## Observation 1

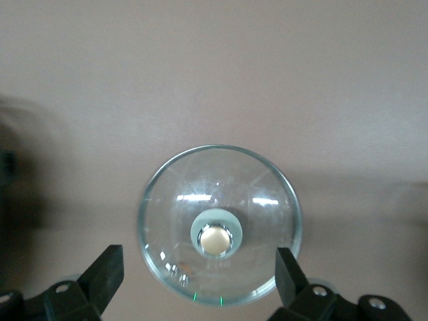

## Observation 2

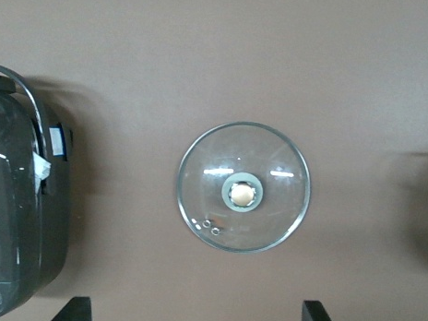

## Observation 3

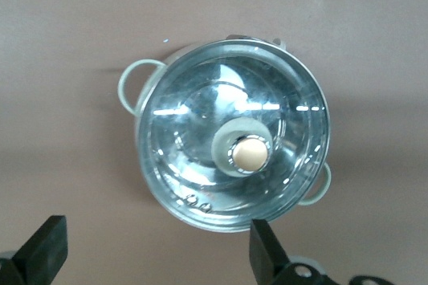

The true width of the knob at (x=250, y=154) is 3.8 cm.
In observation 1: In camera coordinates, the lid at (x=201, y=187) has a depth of 38.3 cm.
